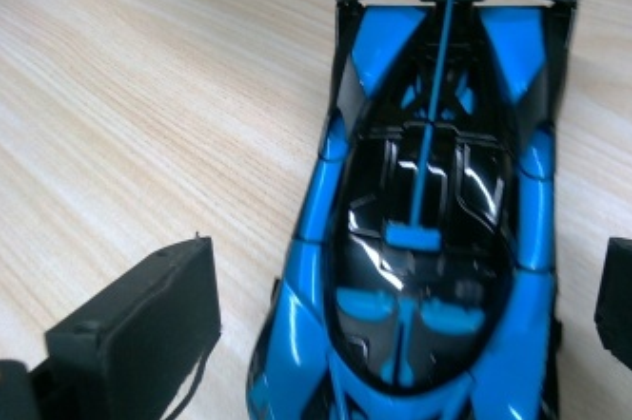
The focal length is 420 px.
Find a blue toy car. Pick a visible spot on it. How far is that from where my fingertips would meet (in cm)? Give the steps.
Where the fingertips would meet: pixel (403, 248), depth ≈ 11.2 cm
Blue toy car: pixel (402, 363), depth ≈ 7.6 cm
Forward = object depth − fingertip depth = 7.6 − 11.2 = -3.6 cm
Right of the fingertips ≈ -0.3 cm
Down from the fingertips ≈ 1.9 cm
Straight-line distance = √(forward² + right² + down²) = √((-3.6)² + (-0.3)² + 1.9²) = 4.1 cm
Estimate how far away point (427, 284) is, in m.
0.082
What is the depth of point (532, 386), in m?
0.076
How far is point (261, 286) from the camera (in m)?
0.127
